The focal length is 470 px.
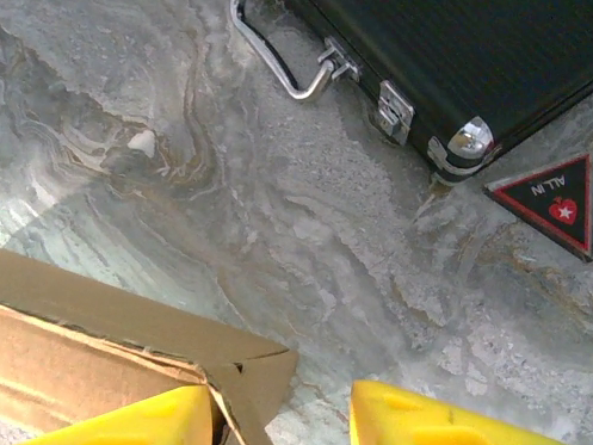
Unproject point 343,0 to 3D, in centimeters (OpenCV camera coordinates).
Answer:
(2.6, -12.3, 26.1)

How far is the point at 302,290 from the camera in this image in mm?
280

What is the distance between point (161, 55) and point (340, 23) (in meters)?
0.144

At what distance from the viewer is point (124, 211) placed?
0.306 meters

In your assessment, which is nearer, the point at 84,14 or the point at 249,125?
the point at 249,125

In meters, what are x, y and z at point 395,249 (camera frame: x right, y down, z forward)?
(0.059, 0.016, 0.281)

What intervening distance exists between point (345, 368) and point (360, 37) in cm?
18.4

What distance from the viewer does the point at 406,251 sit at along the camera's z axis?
0.280m

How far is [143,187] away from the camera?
310 mm

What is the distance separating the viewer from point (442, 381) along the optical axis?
10.14 inches

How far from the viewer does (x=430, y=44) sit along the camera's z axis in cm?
24.5

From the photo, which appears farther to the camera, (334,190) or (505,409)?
(334,190)

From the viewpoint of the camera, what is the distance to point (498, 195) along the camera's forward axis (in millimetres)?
277

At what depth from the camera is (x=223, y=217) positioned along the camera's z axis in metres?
0.298

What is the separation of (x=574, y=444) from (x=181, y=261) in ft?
0.784

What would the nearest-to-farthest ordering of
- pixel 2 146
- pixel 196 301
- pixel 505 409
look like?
pixel 505 409 < pixel 196 301 < pixel 2 146

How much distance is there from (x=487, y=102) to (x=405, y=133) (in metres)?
0.049

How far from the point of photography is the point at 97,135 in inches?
12.80

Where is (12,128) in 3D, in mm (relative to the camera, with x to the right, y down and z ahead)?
(-210, -70, 335)

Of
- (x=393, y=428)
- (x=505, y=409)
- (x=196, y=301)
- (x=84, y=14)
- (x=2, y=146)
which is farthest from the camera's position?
(x=84, y=14)

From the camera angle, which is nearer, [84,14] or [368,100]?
[368,100]

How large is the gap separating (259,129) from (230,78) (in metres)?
0.046

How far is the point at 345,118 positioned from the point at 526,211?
0.123 metres
